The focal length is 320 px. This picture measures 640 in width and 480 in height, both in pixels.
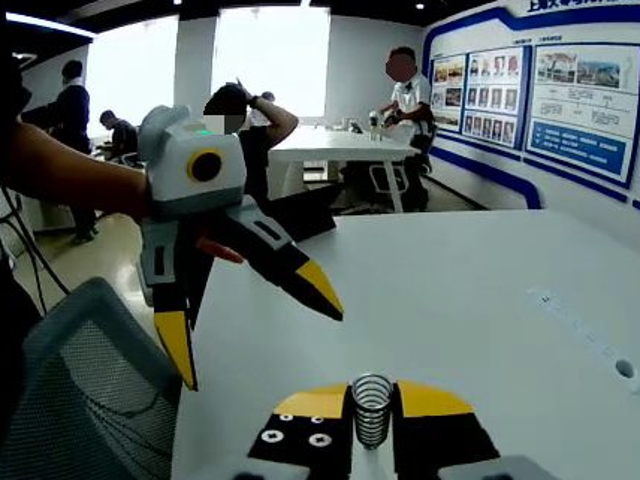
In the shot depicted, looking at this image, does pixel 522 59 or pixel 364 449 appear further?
pixel 522 59

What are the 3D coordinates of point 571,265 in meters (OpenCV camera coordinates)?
(0.588, 0.064, 0.570)

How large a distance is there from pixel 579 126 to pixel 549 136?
1.156 feet

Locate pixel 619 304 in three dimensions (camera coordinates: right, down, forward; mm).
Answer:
(593, 138, 411)

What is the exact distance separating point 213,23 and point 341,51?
6.566 feet

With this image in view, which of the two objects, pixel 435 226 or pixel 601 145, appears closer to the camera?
pixel 435 226

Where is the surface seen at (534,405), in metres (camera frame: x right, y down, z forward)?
(0.243, 0.202, 0.271)

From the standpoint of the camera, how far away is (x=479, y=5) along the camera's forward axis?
2567 millimetres

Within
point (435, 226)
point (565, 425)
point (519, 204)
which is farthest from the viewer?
point (519, 204)

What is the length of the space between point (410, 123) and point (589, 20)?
74.34 inches

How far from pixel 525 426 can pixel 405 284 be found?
0.328 metres

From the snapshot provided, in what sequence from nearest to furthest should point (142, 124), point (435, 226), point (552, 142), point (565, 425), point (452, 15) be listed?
point (142, 124) → point (565, 425) → point (435, 226) → point (552, 142) → point (452, 15)

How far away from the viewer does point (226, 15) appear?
11.932 feet

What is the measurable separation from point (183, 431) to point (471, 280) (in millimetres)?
531

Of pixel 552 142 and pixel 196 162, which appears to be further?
pixel 552 142

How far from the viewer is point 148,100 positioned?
3.921 metres

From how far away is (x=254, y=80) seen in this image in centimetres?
407.1

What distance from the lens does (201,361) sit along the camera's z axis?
0.376 metres

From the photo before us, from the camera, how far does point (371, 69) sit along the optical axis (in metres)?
4.151

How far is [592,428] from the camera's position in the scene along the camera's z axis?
21.2 cm

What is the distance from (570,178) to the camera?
1.883 meters

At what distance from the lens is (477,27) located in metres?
2.703

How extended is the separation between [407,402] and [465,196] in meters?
3.870
